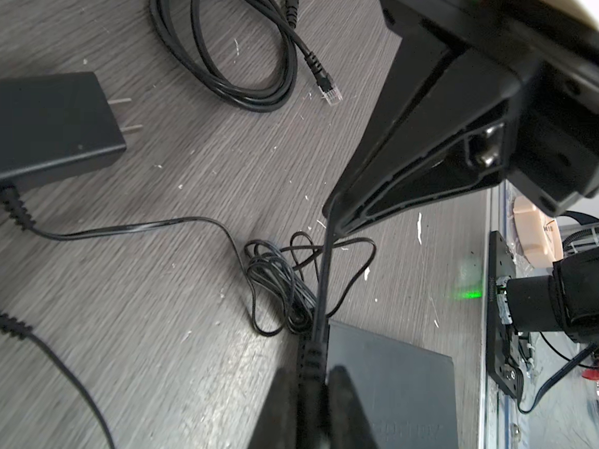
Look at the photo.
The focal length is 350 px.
Compute the distance between the fingertips and the plug seen at (308, 431). A rough figure will do. Spell it out.
Twenty millimetres.

